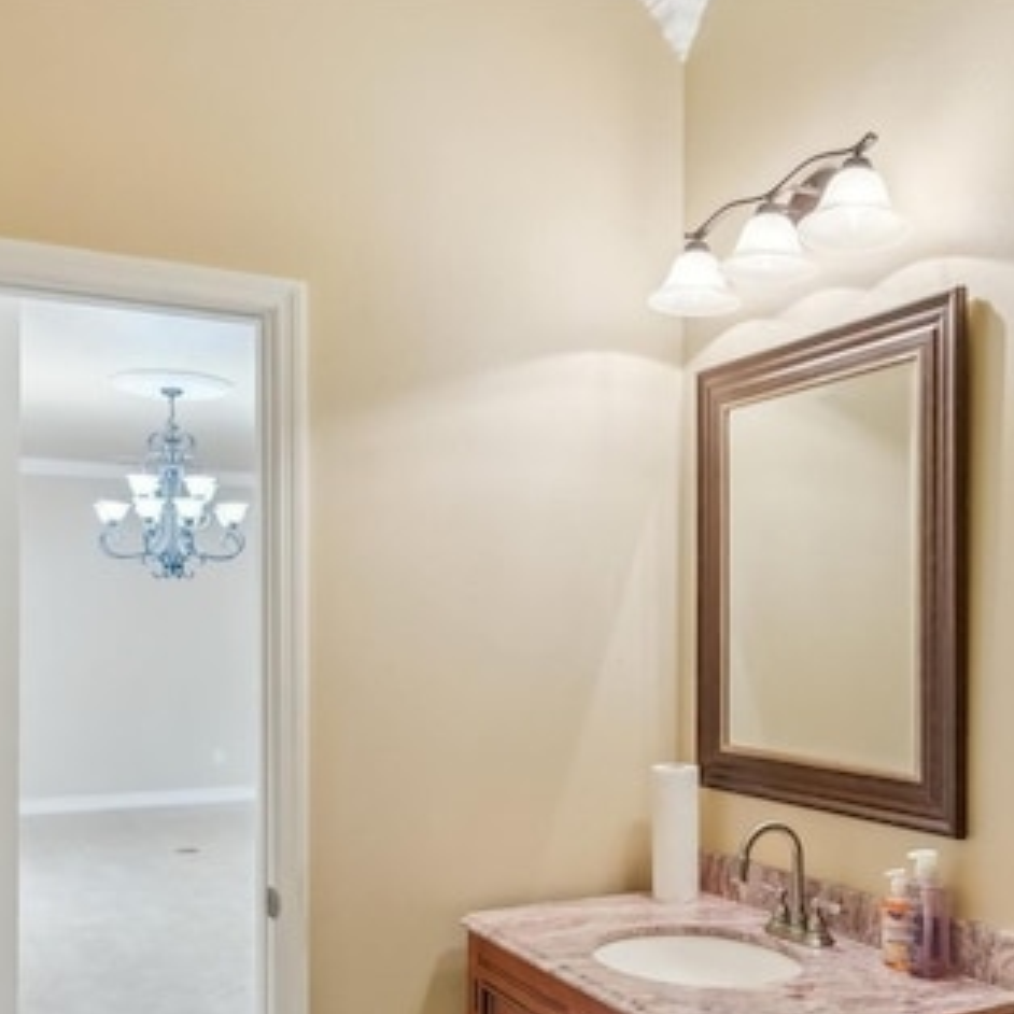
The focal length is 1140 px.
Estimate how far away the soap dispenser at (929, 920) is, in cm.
181.9
